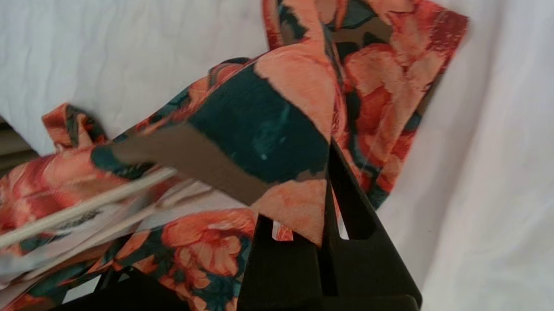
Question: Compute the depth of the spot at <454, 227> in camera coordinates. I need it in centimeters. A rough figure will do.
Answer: 25

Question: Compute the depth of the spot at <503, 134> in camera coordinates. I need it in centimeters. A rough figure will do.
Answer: 22

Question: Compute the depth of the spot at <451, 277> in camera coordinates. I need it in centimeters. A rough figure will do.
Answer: 26

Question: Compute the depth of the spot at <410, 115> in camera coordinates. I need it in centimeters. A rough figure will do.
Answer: 25

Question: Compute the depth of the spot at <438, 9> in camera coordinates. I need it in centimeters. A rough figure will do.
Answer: 23

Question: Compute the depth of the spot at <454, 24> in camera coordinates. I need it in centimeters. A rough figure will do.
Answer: 23

